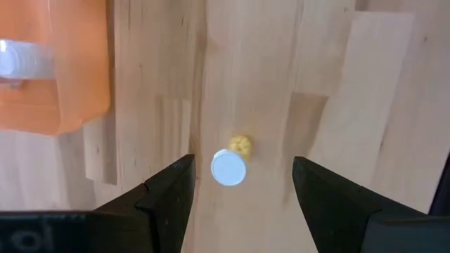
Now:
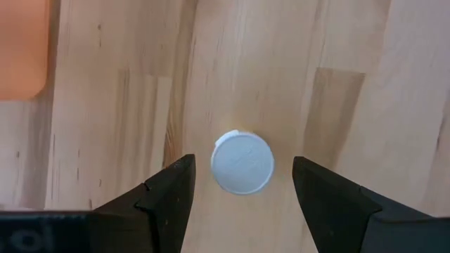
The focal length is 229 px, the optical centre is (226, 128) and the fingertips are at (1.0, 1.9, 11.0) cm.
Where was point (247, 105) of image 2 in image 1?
[243, 120]
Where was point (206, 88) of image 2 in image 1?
[214, 108]
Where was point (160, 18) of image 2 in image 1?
[181, 59]
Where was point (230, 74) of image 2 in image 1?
[231, 98]
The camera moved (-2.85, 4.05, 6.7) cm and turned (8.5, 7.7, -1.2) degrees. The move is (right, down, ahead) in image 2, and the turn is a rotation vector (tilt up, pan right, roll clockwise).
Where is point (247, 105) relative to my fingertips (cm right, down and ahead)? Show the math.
In image 1: (243, 120)
Lens distortion: small
With the camera's turn undone = (243, 120) rotated by (-8.5, -7.7, 1.2) degrees = (212, 154)
Shift in y = 154 − 105 = 49 px
Pixels from centre = 154 − 128 = 26 px
Depth = (focal length × move down − pixels from centre × move ahead) / shift = (229 × 4.05 − 26 × 6.7) / 49 = (927.45 − 174.2) / 49 = 753.25 / 49 = 15.4 cm
Right of the camera = (x − centre x) × depth / focal length = (247 − 226) × 15.4 / 229 = 1.4 cm
Down from the camera = (y − centre y) × depth / focal length = (105 − 128) × 15.4 / 229 = -1.5 cm
From the fingertips = (right, down, depth) − fingertips = (1.4, -1.5, 15.4) − (1.0, 1.9, 11.0) = (0.4, -3.4, 4.4) cm
Between the fingers? no
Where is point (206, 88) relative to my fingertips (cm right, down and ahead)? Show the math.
In image 1: (214, 108)
Lens distortion: small
With the camera's turn undone = (214, 108) rotated by (-8.5, -7.7, 1.2) degrees = (183, 141)
Shift in y = 141 − 88 = 53 px
Pixels from centre = 141 − 128 = 13 px
Depth = (focal length × move down − pixels from centre × move ahead) / shift = (229 × 4.05 − 13 × 6.7) / 53 = (927.45 − 87.1) / 53 = 840.35 / 53 = 15.9 cm
Right of the camera = (x − centre x) × depth / focal length = (206 − 226) × 15.9 / 229 = -1.4 cm
Down from the camera = (y − centre y) × depth / focal length = (88 − 128) × 15.9 / 229 = -2.8 cm
From the fingertips = (right, down, depth) − fingertips = (-1.4, -2.8, 15.9) − (1.0, 1.9, 11.0) = (-2.4, -4.7, 4.9) cm
Between the fingers? no
